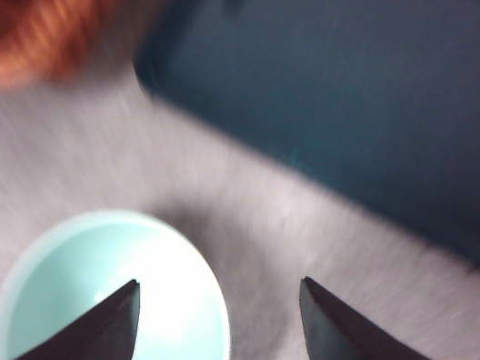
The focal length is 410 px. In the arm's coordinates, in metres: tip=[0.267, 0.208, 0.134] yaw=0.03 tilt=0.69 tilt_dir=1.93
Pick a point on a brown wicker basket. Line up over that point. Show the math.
Brown wicker basket: at (45, 20)
Where the gripper would land: (271, 301)
Error right in the image ≈ -0.112 m
Error up in the image ≈ 0.149 m
Image right, in the arm's axes = (cos(yaw), sin(yaw)) = (cos(0.03), sin(0.03)) = (1.000, 0.030)
Image up, in the arm's axes = (-sin(yaw), cos(yaw)) = (-0.030, 1.000)
Move = error right * image right + error up * image up = -0.112 * (1.000, 0.030) + 0.149 * (-0.030, 1.000) = (-0.116, 0.146) m
Goal = tip + move = (0.267, 0.208) + (-0.116, 0.146) = (0.151, 0.354) m
Distance to move = sqrt((-0.116)^2 + 0.146^2) = 0.186 m
Lined up before the move (within 0.02 m)? 0.186 >= 0.02, so no
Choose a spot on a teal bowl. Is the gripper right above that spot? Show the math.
Teal bowl: at (98, 250)
Where the gripper would land: (271, 301)
Error right in the image ≈ -0.093 m
Error up in the image ≈ 0.027 m
Image right, in the arm's axes = (cos(yaw), sin(yaw)) = (cos(0.03), sin(0.03)) = (1.000, 0.030)
Image up, in the arm's axes = (-sin(yaw), cos(yaw)) = (-0.030, 1.000)
Move = error right * image right + error up * image up = -0.093 * (1.000, 0.030) + 0.027 * (-0.030, 1.000) = (-0.094, 0.024) m
Goal = tip + move = (0.267, 0.208) + (-0.094, 0.024) = (0.173, 0.232) m
Distance to move = sqrt((-0.094)^2 + 0.024^2) = 0.097 m
Lined up (within 0.02 m)? 0.097 >= 0.02, so no
